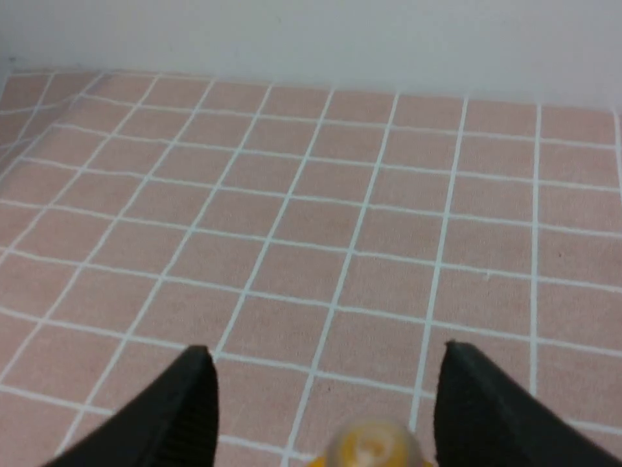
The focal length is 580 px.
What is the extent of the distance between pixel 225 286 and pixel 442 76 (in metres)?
0.229

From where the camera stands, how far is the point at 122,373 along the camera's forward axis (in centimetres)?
28.0

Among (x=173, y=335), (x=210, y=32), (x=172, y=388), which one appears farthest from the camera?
(x=210, y=32)

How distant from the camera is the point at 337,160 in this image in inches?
15.52

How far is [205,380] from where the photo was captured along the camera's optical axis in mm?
102

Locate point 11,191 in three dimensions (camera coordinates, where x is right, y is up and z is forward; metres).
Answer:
(-0.196, 0.027, 0.388)

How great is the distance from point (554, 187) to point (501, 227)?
0.172 feet

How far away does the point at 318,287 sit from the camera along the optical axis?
0.312 m

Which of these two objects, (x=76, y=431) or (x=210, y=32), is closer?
(x=76, y=431)

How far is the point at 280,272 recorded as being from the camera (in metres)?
0.322

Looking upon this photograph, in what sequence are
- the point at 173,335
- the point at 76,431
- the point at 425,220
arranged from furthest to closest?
the point at 425,220, the point at 173,335, the point at 76,431

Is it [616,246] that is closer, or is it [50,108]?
[616,246]

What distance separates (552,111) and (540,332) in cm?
20.2

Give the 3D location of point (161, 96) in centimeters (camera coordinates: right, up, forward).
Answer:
(-11.9, 10.9, 47.0)

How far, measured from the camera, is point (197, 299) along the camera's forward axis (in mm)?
311

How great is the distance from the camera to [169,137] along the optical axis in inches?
16.77

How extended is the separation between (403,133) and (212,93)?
0.520ft

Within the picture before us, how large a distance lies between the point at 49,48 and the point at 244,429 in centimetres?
39.2

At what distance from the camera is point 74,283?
1.064 feet

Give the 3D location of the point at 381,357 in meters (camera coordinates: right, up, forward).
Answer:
(0.033, -0.059, 0.277)

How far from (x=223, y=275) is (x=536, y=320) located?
165mm

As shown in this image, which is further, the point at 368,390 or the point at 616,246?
the point at 616,246

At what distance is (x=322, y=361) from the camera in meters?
0.277
